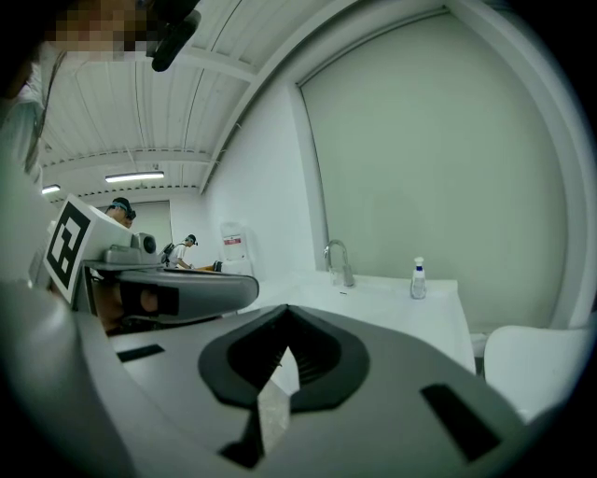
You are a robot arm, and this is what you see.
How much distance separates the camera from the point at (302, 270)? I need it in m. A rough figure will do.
1.01
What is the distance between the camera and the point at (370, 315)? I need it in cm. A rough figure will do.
48
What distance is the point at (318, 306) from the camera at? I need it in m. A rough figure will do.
0.67
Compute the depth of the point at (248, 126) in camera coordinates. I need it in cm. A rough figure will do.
140
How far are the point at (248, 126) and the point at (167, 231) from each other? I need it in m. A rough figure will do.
3.66
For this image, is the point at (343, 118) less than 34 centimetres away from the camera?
No
